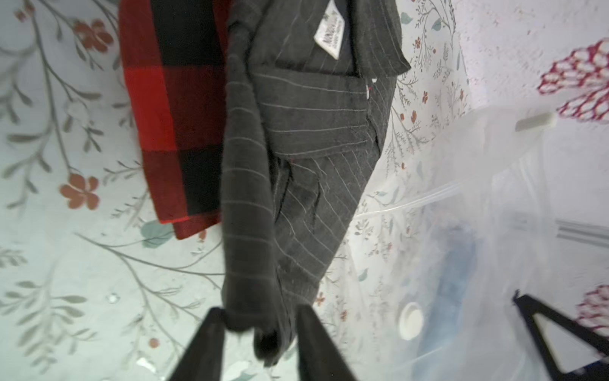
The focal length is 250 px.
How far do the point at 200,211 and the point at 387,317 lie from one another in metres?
0.314

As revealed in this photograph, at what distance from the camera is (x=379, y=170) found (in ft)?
0.989

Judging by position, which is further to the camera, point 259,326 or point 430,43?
point 430,43

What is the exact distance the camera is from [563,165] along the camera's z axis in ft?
2.040

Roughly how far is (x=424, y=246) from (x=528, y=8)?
353 millimetres

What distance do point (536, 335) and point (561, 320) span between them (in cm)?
2.5

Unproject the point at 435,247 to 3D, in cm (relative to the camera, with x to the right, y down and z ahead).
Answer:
(20.5, 8.4, 45.0)

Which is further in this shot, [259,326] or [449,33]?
[449,33]

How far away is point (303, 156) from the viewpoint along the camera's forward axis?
181 mm

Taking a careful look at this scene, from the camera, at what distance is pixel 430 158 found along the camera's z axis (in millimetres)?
388

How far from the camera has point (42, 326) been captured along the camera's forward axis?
112mm

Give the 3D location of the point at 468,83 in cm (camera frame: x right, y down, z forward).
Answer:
(26.1, -16.4, 44.8)

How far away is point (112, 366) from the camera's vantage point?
0.138 m

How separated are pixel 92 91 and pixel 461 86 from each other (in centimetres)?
48.0

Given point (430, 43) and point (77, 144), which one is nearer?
point (77, 144)

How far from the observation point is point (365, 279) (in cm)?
31.6

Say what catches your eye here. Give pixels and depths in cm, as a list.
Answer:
- dark grey pinstriped folded shirt [299, 127]: 16.6 cm

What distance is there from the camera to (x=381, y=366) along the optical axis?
0.378 metres
